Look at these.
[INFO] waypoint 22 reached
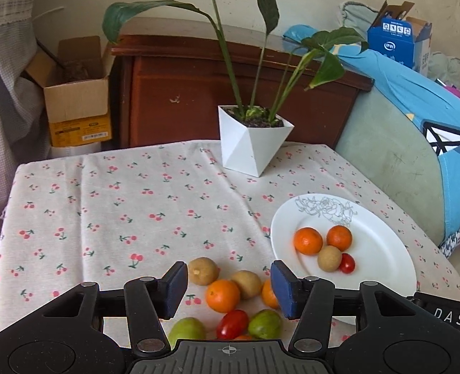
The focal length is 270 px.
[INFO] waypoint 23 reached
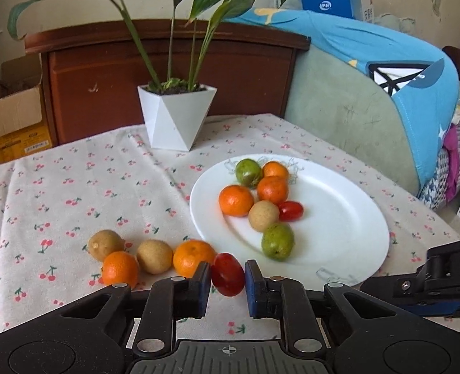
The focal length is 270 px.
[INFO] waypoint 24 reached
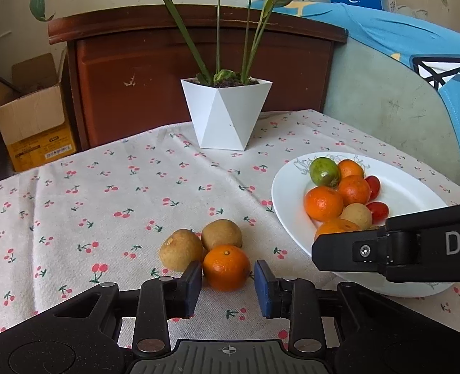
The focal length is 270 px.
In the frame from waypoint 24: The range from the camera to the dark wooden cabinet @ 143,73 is 30.4 centimeters.
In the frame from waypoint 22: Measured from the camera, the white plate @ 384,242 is 31.7 centimeters away.
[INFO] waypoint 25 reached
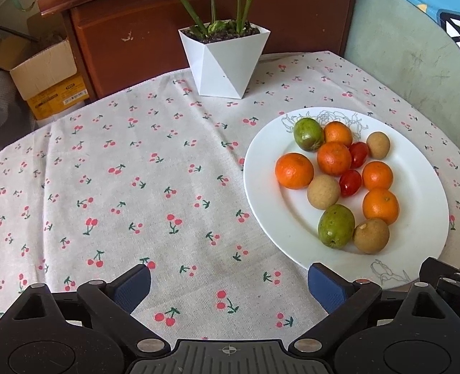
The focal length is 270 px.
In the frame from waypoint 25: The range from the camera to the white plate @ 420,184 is 21.9 centimeters.
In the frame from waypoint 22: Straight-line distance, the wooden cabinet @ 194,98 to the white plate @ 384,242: 33.9 centimeters.
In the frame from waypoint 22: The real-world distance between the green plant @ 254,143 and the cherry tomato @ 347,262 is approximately 19.2 centimeters.
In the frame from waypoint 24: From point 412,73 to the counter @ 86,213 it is 49.1 centimeters.
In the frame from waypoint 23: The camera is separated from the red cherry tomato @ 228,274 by 14.0 centimeters.
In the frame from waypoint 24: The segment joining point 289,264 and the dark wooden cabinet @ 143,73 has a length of 27.7 centimeters.
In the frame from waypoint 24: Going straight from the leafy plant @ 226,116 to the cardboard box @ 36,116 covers 31.4 centimeters.
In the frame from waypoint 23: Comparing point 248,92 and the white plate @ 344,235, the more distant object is point 248,92.
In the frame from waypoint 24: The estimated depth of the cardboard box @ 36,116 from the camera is 34.1 centimeters.
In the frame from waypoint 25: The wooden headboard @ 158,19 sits 28.4 centimeters from the camera.
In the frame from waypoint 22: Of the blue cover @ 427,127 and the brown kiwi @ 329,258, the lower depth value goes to the brown kiwi.
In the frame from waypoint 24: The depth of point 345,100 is 47.7 centimeters.
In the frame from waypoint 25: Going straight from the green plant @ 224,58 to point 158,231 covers 19.3 centimeters.
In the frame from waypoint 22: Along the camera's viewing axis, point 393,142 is 45.3 centimeters out.
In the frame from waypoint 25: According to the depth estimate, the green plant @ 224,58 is 27.0 centimeters from the camera.
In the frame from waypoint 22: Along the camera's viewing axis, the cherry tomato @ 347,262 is 26.2 centimeters out.
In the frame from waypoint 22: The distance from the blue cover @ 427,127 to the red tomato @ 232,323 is 45.3 centimeters.
